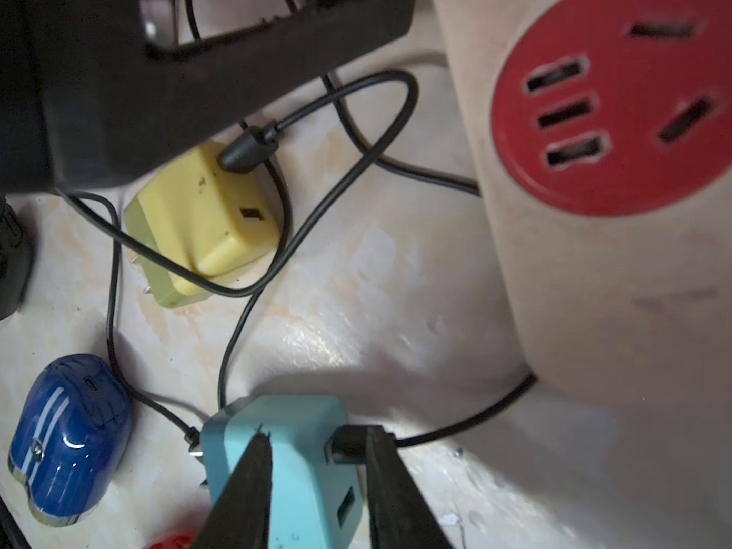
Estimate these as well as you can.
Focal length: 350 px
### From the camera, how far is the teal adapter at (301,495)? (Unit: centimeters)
10.7

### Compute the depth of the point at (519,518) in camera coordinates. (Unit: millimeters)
112

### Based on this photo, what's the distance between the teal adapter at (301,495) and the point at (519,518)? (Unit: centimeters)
6.2

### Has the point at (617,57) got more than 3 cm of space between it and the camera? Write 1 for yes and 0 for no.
1

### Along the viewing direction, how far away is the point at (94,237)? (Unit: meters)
0.169

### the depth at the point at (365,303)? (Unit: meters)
0.120

